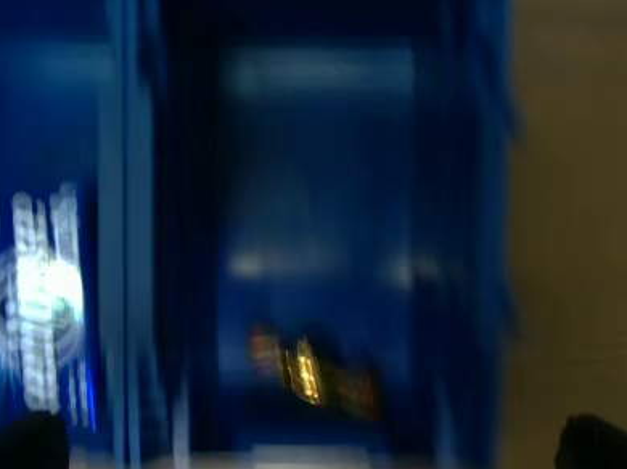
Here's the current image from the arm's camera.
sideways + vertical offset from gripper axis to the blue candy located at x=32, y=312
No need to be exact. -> 9 centimeters to the left / 2 centimeters down
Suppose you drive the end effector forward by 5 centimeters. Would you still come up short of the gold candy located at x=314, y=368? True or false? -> true
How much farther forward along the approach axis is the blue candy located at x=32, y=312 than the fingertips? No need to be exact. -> roughly 6 centimeters
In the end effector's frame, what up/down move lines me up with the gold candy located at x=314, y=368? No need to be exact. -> 7 centimeters down
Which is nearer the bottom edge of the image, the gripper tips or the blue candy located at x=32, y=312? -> the gripper tips
